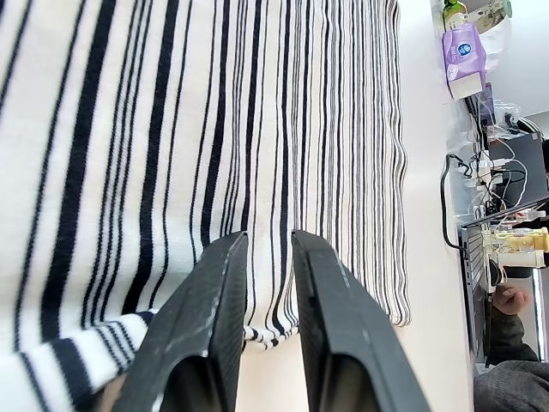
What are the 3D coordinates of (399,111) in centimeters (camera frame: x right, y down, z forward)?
(14.7, -12.8, 30.5)

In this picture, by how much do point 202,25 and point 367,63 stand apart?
192 millimetres

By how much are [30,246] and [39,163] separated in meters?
0.021

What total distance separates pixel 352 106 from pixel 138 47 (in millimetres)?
167

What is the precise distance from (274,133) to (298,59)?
5.7 centimetres

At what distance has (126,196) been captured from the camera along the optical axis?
0.081 m

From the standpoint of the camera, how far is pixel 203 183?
100 mm

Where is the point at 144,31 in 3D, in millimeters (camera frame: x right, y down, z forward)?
(-43, -62, 86)

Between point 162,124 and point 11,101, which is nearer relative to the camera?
point 11,101

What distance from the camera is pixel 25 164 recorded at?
2.50 inches

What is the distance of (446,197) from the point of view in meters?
0.450

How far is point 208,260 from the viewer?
7.5cm

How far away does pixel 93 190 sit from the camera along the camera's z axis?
74 mm

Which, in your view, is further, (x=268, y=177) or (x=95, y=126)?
(x=268, y=177)

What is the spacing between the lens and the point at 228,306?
6.5 cm

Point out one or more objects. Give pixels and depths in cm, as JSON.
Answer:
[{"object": "purple packet", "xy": [463, 47], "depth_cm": 58.1}]

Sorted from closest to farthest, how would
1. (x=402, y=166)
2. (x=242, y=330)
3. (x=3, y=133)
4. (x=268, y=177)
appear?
(x=3, y=133), (x=242, y=330), (x=268, y=177), (x=402, y=166)

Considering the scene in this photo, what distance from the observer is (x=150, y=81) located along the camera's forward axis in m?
0.087
